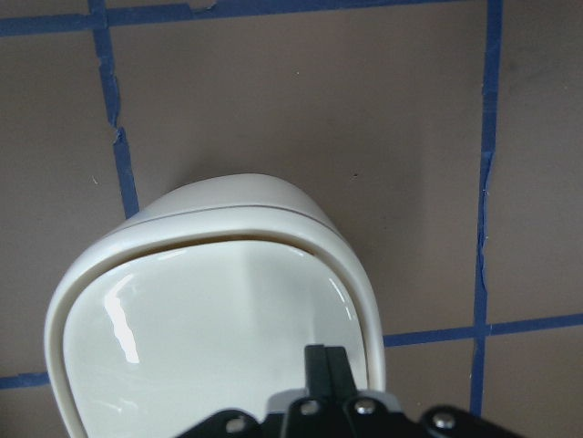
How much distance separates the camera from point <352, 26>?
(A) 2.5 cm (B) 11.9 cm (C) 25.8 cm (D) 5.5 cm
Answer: (C) 25.8 cm
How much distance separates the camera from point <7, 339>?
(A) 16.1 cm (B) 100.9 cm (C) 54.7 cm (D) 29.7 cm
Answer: (D) 29.7 cm
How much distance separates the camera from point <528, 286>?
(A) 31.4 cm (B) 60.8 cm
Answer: (A) 31.4 cm
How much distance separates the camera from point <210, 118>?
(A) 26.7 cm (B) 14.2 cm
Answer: (A) 26.7 cm
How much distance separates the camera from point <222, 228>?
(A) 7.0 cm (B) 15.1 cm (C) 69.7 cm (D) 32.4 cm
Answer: (B) 15.1 cm
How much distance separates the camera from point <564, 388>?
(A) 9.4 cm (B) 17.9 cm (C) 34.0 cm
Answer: (C) 34.0 cm
